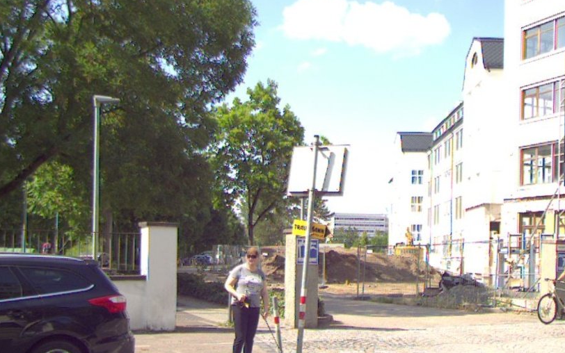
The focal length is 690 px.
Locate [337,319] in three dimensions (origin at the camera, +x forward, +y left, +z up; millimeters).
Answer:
(14393, -1187, -2930)

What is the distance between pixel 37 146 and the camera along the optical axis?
2128cm

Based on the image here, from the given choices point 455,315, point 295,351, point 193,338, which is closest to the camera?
point 295,351

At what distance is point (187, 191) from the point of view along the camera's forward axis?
22.9 meters

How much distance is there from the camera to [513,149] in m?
45.6

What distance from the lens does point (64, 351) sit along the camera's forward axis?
286 inches

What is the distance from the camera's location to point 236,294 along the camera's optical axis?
344 inches

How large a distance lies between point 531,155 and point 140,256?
37213mm

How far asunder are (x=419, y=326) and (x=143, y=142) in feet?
28.2

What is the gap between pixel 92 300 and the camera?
7.54 meters

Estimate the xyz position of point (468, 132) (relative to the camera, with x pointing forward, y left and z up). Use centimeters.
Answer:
(6195, -1672, 376)

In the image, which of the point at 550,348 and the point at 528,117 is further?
the point at 528,117

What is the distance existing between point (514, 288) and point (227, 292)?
56.7 feet

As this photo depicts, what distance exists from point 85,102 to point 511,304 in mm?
12768

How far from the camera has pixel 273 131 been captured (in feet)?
146

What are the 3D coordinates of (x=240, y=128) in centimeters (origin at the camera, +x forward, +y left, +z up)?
(4124, 246, 270)

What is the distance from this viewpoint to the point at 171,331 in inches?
464

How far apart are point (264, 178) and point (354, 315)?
2655cm

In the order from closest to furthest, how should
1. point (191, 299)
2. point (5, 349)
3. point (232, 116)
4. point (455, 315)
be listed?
point (5, 349) < point (455, 315) < point (191, 299) < point (232, 116)

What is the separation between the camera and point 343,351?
10440 mm

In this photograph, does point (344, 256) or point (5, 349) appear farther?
point (344, 256)

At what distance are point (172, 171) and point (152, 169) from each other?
2273 millimetres

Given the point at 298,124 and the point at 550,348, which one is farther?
the point at 298,124
